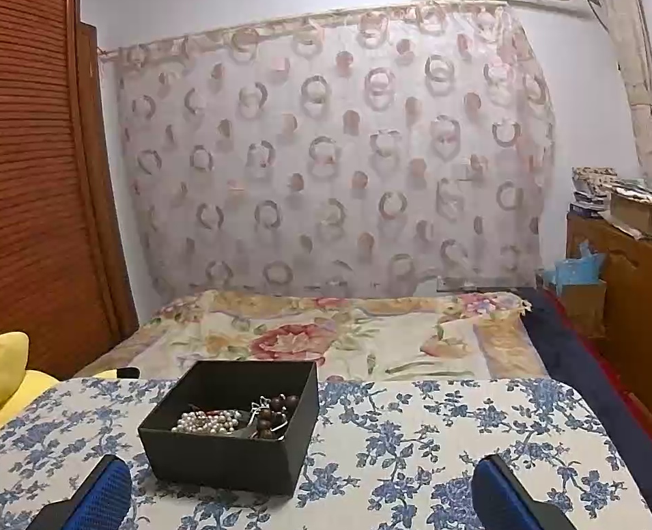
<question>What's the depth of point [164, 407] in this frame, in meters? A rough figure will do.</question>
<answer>0.34 meters</answer>
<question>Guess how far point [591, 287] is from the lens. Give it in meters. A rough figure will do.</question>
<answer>1.60 meters</answer>
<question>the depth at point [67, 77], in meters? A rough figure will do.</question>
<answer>1.14 meters</answer>
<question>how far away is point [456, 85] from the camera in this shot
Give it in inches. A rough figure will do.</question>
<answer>77 inches</answer>
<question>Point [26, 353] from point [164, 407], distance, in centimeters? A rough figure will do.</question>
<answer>53 centimeters</answer>
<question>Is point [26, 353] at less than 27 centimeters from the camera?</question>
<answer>nope</answer>
